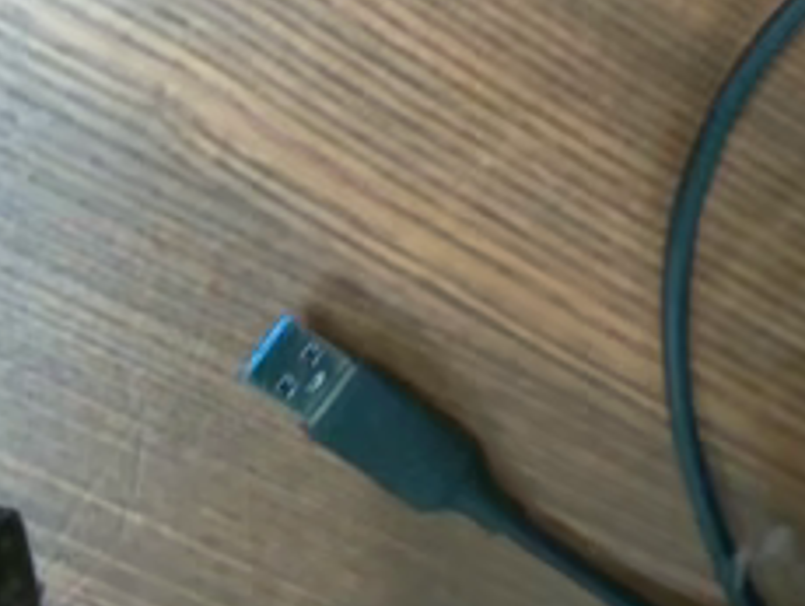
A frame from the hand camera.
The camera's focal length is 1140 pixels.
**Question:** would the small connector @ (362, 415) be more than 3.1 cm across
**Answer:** No.

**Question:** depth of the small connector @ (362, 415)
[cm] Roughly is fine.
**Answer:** 17 cm.

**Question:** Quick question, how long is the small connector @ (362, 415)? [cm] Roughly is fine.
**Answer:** 4 cm.

